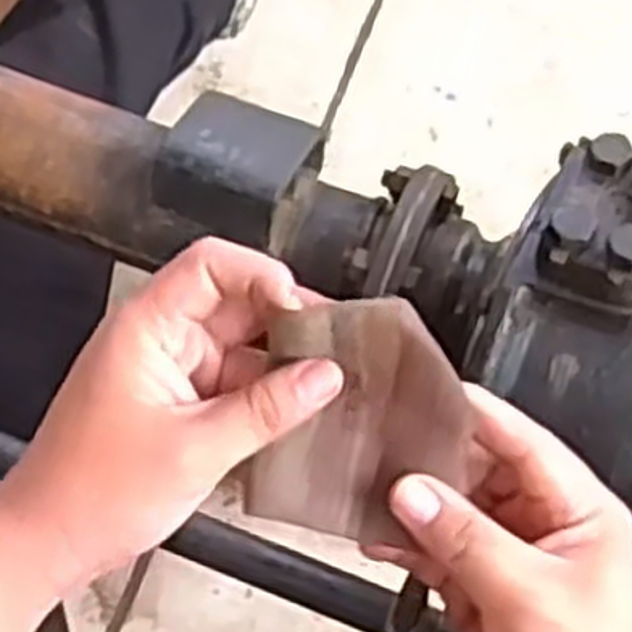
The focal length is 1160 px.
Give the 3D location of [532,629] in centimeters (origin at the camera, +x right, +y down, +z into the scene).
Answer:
(7.7, 11.2, 40.6)

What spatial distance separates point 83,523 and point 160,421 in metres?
0.047

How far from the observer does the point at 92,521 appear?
42.0 centimetres

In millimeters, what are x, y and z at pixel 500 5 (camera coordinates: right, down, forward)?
(156, -261, 976)

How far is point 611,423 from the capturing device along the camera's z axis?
1.616ft

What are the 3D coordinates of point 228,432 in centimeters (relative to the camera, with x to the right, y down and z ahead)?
(-3.1, 4.3, 42.1)

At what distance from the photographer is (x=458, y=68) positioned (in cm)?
96.1

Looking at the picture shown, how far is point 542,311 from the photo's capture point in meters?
0.497

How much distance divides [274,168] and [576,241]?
0.513 feet

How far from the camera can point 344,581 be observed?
51.1 cm

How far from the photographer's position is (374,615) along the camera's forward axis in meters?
0.507

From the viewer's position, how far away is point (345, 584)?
0.510 metres

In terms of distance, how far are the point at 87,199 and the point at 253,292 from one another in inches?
7.83

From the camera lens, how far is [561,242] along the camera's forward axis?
0.472m

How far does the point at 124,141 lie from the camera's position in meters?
0.596
